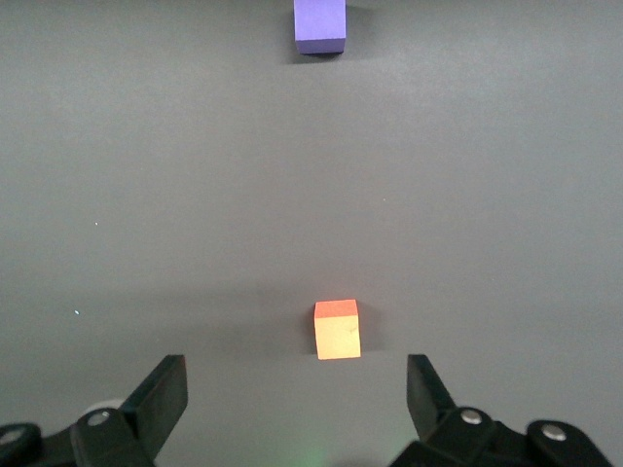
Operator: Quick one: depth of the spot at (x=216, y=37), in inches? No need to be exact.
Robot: Roughly 20 inches.
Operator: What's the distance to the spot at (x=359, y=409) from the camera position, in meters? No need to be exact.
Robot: 0.61 meters, roughly.
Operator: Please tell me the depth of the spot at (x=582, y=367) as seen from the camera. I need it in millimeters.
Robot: The camera is 582 millimeters from the spot at (x=582, y=367).
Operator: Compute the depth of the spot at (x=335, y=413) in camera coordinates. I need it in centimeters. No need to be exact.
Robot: Close to 62 centimeters.
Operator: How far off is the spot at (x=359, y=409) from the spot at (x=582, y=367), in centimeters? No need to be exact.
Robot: Straight line: 35 centimeters.
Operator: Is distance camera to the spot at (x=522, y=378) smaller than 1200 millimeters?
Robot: yes
